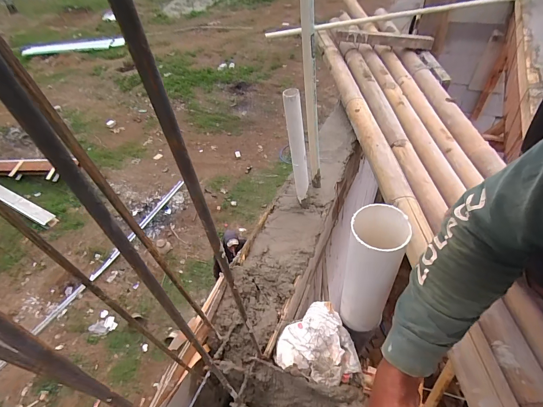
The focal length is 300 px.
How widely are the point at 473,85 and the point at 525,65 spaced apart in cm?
118.8

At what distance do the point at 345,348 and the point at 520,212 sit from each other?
0.380m

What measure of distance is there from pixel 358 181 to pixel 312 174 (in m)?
0.729

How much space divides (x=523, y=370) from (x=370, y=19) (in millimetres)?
1425

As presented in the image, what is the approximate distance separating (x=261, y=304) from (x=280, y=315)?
45mm

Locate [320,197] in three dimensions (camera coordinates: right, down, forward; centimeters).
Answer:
(12.6, -1.7, 78.4)

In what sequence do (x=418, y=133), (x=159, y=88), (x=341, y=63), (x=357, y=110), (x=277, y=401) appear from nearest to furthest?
(x=159, y=88), (x=277, y=401), (x=418, y=133), (x=357, y=110), (x=341, y=63)

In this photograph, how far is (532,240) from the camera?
261mm

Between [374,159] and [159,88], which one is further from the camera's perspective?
[374,159]

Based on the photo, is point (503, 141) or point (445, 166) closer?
point (445, 166)

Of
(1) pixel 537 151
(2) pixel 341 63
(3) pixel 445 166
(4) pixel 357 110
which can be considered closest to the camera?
(1) pixel 537 151

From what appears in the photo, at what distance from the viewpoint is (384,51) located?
3.906ft

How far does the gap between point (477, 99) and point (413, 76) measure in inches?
61.37

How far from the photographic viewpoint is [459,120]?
0.889 m

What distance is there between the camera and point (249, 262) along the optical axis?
0.675 meters

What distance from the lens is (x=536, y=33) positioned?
4.236ft

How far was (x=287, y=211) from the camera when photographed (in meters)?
0.762

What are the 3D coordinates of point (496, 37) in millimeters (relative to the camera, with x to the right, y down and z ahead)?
(1481, -1096, 2001)

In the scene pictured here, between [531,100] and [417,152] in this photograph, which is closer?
[417,152]

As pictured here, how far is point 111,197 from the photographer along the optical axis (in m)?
0.253

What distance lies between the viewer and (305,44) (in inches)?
26.97

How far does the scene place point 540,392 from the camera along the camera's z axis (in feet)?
1.400

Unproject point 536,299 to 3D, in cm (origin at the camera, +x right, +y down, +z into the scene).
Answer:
(43.8, 15.9, 50.3)
